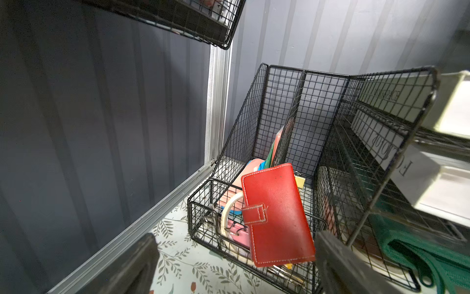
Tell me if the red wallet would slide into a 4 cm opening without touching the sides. no
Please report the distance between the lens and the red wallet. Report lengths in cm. 20.0 cm
